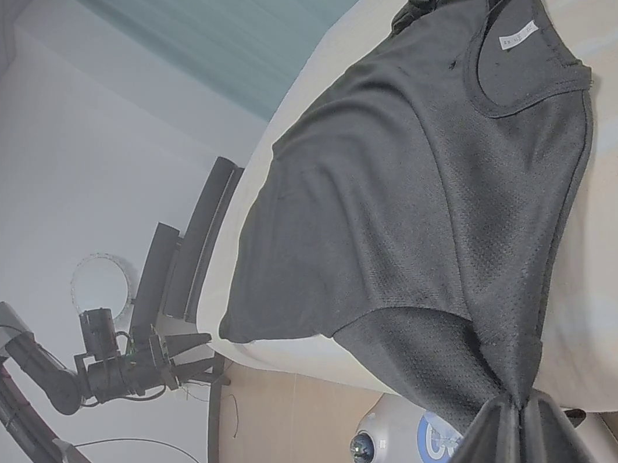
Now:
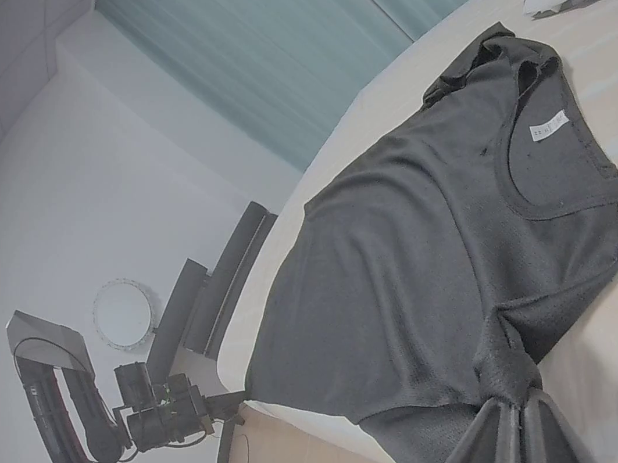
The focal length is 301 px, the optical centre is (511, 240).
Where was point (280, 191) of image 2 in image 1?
[248, 144]
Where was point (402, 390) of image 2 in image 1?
[375, 295]
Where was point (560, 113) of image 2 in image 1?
[530, 23]
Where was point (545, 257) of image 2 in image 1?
[509, 146]
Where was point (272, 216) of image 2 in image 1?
[240, 169]
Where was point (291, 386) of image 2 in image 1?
[266, 318]
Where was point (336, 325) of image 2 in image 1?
[307, 247]
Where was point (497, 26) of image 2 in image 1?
out of view
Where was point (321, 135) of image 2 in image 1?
[288, 81]
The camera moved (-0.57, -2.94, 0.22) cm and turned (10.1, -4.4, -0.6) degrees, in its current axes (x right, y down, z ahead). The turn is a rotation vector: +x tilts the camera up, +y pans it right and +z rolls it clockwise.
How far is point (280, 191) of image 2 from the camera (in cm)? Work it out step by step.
Same point in image 1: (248, 144)
Lens distortion: too large to triangulate
Estimated depth ≈ 214.7 cm
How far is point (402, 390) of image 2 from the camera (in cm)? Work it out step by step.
Same point in image 1: (375, 295)
Lens distortion: too large to triangulate
Estimated depth ≈ 15.6 cm
